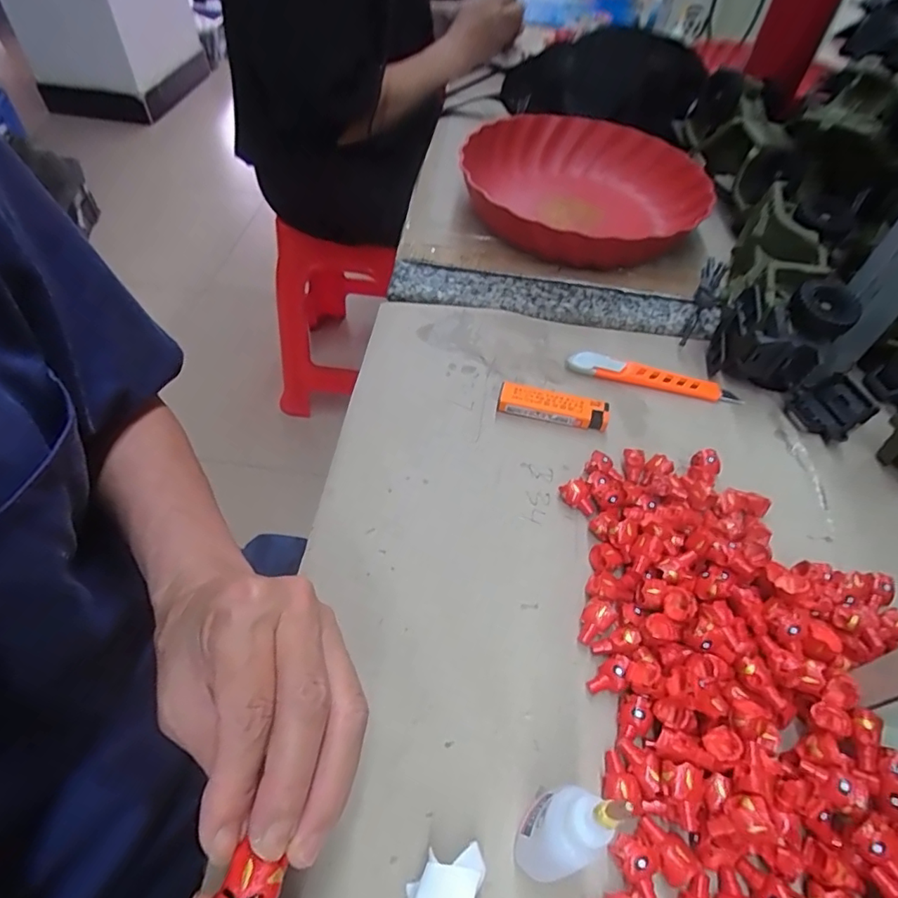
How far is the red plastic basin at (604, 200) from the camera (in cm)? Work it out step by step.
Edges: (459, 158), (716, 202)
Physical size across the view: about 26.4 cm
Apparent size = sqrt((716 - 459)^2 + (202 - 158)^2) = 261 px
Focal length: about 540 px
Depth = focal length * physical size / apparent size = 540 * 26.4 / 261 = 54.6 cm
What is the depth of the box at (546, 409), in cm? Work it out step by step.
Edges: (499, 395), (609, 418)
Physical size across the view: about 8.3 cm
Apparent size = sqrt((609 - 499)^2 + (418 - 395)^2) = 112 px
Depth = focal length * physical size / apparent size = 540 * 8.3 / 112 = 40.0 cm
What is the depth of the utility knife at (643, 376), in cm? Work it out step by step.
Edges: (566, 358), (738, 397)
Physical size across the view: about 14.0 cm
Apparent size = sqrt((738 - 566)^2 + (397 - 358)^2) = 176 px
Depth = focal length * physical size / apparent size = 540 * 14.0 / 176 = 43.0 cm
